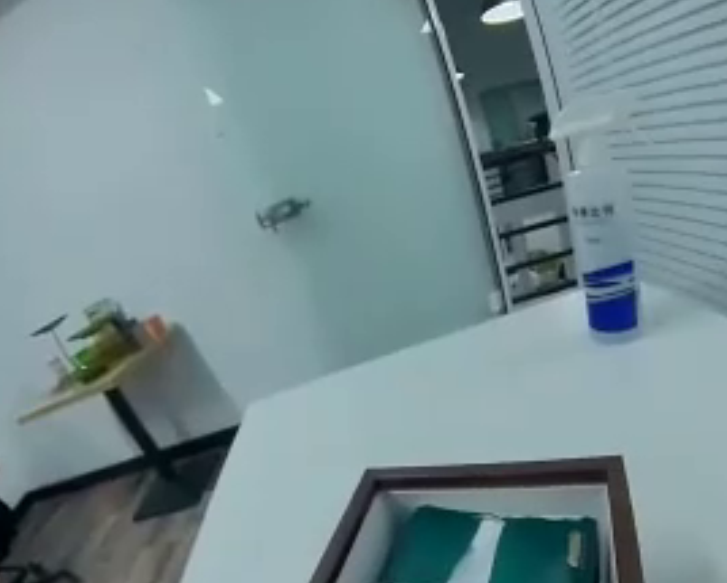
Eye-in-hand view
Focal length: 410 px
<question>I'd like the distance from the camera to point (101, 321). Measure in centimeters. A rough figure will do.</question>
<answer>About 169 centimeters from the camera.</answer>
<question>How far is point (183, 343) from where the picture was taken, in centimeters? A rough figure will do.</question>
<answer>The depth is 196 centimeters.</answer>
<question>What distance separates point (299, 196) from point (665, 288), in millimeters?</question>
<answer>It comes to 1472 millimeters.</answer>
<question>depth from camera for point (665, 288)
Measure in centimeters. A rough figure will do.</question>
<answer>Point (665, 288) sits about 59 centimeters away.</answer>
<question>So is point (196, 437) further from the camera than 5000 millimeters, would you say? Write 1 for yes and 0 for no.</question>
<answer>0</answer>
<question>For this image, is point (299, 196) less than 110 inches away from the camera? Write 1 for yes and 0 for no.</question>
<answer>1</answer>
